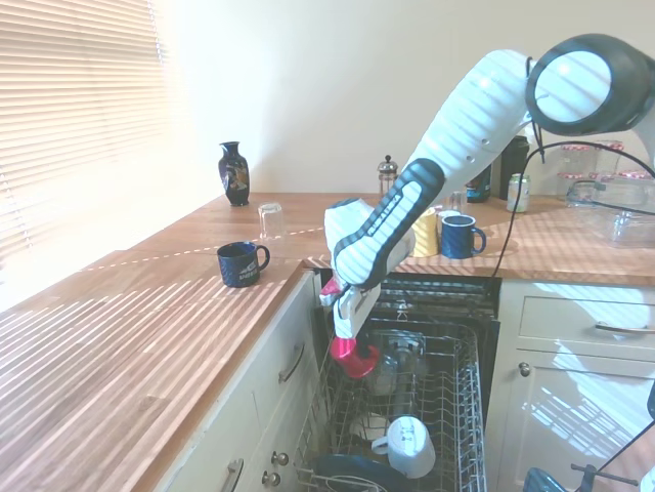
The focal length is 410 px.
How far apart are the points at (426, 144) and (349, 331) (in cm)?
38.3
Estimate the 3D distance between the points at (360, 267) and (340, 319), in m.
0.163
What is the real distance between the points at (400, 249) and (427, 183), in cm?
16.7
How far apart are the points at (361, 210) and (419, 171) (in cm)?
19.7
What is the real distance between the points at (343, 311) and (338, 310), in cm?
1.4
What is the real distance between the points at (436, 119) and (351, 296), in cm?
37.3
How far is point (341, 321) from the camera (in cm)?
79.4
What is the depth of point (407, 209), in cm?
61.7
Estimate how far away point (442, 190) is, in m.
0.602
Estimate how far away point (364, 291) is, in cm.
84.3
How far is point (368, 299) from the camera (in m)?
0.886
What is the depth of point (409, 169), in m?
0.604
